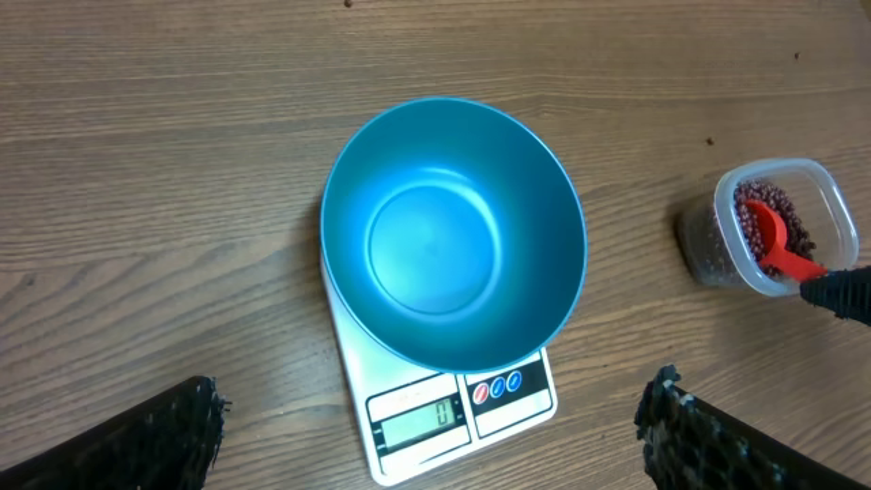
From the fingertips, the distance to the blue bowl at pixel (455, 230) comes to 9 in.
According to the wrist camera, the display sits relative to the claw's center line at 7 in down.
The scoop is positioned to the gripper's right.
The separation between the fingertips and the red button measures 10 in.
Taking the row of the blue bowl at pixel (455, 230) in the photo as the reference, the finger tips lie below it.
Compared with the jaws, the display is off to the left.
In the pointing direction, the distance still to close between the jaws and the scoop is 10 in.
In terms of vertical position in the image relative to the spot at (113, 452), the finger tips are further up.
